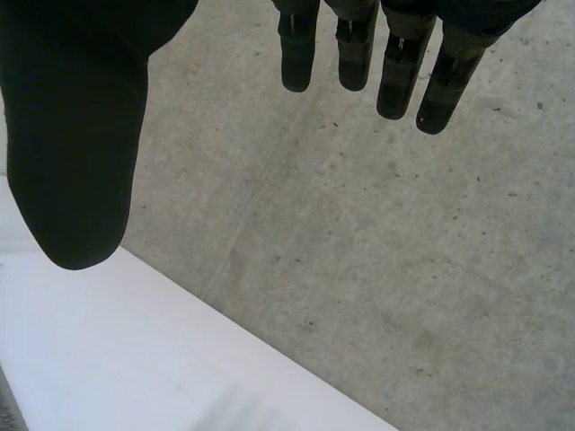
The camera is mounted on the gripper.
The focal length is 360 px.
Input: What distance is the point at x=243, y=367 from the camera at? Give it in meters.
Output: Close to 0.549 meters.
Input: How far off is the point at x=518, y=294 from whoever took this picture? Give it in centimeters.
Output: Somewhere near 57.6 centimeters.
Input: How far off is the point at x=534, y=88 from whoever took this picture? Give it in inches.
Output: The depth is 22.9 inches.
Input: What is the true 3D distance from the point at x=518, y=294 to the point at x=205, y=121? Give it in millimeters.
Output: Looks like 653 millimeters.
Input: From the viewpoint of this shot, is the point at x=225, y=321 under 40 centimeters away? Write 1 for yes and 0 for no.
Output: 0
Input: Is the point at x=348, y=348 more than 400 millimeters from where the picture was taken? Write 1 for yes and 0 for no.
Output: 1
